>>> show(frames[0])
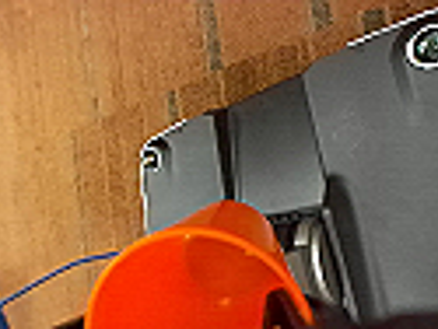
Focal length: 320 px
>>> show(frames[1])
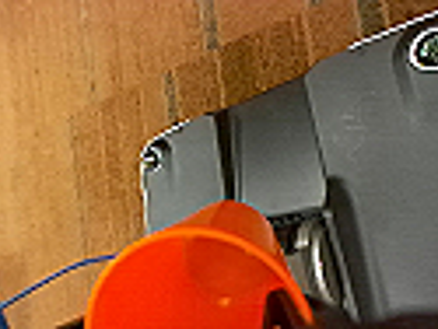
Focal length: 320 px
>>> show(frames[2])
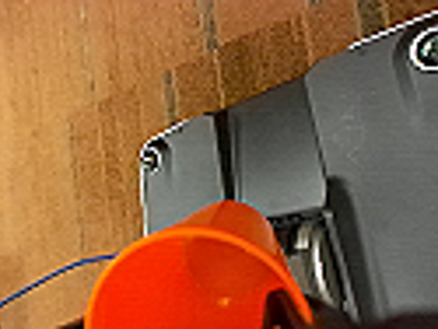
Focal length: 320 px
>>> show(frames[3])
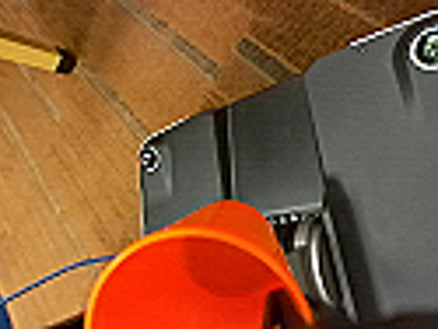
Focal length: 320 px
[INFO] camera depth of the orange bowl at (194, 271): 16.6 centimetres
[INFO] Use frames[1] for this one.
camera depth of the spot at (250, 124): 59.8 centimetres
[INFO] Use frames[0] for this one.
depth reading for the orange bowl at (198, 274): 16.4 centimetres
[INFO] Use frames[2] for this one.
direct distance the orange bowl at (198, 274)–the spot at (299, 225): 26.2 centimetres
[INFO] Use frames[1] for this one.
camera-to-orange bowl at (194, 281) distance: 16.4 centimetres
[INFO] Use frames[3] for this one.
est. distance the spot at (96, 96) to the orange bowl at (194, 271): 126.8 centimetres
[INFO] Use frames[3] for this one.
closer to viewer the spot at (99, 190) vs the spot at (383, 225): the spot at (383, 225)
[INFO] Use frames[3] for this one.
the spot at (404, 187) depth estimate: 38.9 centimetres
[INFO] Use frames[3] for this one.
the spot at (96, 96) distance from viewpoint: 129.7 centimetres
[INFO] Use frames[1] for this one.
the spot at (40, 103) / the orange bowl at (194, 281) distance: 157.4 centimetres
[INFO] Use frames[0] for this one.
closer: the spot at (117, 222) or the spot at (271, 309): the spot at (271, 309)
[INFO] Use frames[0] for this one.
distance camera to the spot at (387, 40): 41.7 centimetres
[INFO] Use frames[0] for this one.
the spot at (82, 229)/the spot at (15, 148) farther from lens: the spot at (15, 148)
